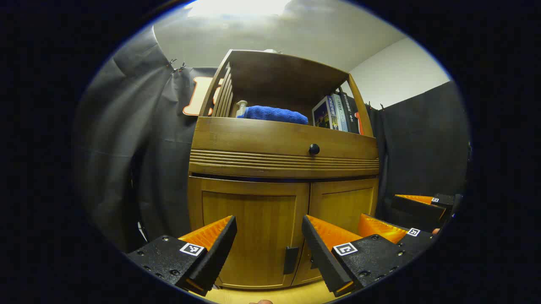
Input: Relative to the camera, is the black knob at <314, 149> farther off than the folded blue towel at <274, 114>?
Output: no
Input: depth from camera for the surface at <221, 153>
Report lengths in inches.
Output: Maybe 10.3in.
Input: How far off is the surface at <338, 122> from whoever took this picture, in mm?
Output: The surface at <338, 122> sits about 488mm away.
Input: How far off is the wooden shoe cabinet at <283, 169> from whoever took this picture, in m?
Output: Approximately 0.279m.
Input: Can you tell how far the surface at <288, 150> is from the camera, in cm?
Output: Maybe 29.1cm.
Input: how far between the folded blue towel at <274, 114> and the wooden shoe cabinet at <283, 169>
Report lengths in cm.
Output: Around 17.0cm.
